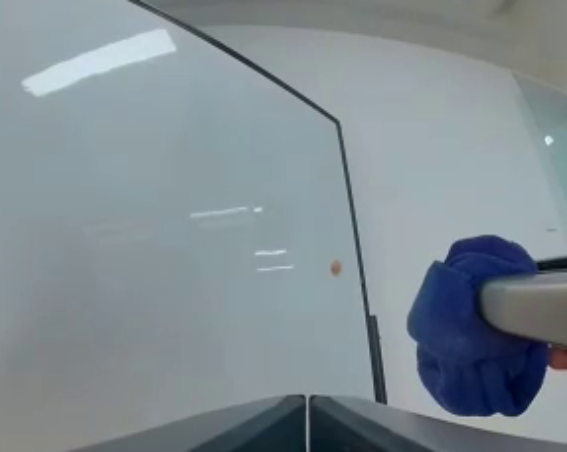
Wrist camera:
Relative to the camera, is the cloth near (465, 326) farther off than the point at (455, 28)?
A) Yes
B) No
B) No
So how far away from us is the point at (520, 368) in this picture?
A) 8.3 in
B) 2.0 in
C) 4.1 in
C) 4.1 in
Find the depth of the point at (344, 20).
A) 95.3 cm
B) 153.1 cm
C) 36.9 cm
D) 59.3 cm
B) 153.1 cm
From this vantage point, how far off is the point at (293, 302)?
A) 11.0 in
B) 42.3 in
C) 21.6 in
C) 21.6 in
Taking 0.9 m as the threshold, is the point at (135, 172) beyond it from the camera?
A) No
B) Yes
A) No
